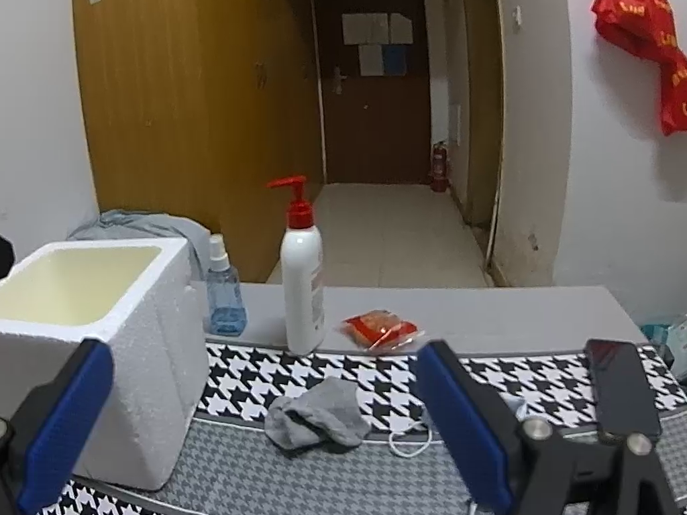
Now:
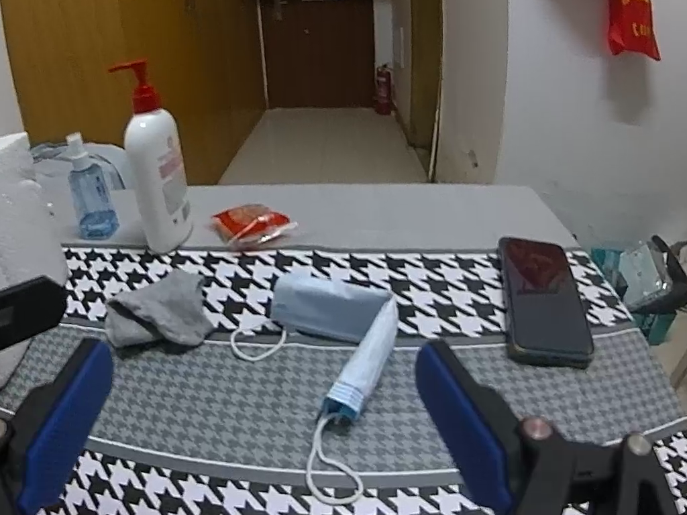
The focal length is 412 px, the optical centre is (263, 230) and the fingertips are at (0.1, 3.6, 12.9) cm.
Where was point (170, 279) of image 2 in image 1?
[329, 386]
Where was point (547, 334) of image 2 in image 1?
[624, 418]
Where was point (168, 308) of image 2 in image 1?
[334, 414]
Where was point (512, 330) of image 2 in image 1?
[602, 420]
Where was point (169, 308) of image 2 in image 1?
[335, 415]
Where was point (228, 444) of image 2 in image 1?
out of view
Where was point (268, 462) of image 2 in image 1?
out of view
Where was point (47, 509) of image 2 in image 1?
out of view
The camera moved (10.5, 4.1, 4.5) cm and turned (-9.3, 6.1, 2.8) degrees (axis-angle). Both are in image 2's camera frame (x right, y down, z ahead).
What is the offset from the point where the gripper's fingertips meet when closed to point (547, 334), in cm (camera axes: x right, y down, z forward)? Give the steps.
Same point in image 1: (624, 418)
Lens distortion: too large to triangulate
Estimated depth ≈ 25.4 cm
Right of the camera ≈ 21.8 cm
Down from the camera ≈ 8.0 cm
Offset = (right, down, depth) - fingertips = (21.8, 8.0, 25.4) - (0.1, 3.6, 12.9) = (21.7, 4.4, 12.5) cm
Would closing now pinch that exact spot? no
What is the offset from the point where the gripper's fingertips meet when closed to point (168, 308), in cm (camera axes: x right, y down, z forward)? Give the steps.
Same point in image 1: (334, 414)
Lens distortion: too large to triangulate
Estimated depth ≈ 31.0 cm
Right of the camera ≈ -7.4 cm
Down from the camera ≈ 6.1 cm
Offset = (right, down, depth) - fingertips = (-7.4, 6.1, 31.0) - (0.1, 3.6, 12.9) = (-7.5, 2.5, 18.1) cm
Would closing now pinch that exact spot? no
